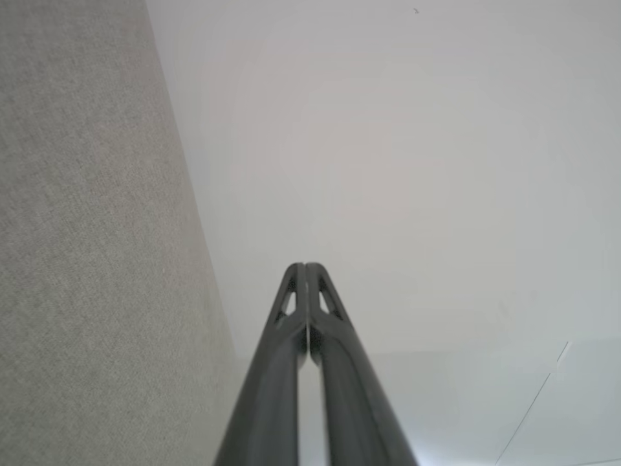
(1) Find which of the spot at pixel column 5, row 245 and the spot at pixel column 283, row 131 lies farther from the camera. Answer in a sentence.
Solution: The spot at pixel column 283, row 131 is the farther one.
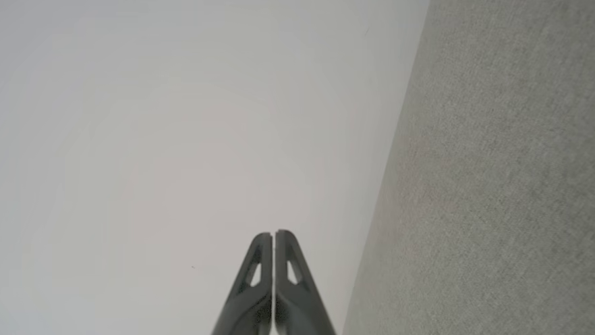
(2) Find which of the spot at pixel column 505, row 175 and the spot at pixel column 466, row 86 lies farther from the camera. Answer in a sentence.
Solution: The spot at pixel column 466, row 86 is the farther one.
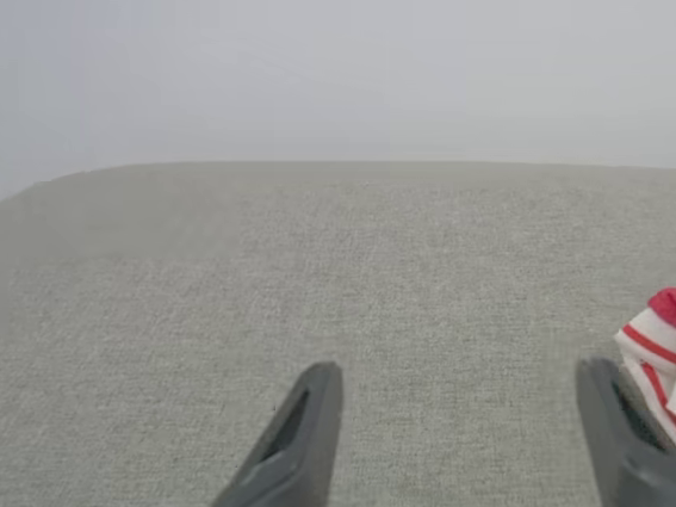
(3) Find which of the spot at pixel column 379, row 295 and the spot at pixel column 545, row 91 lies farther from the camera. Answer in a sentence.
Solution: The spot at pixel column 545, row 91 is the farther one.
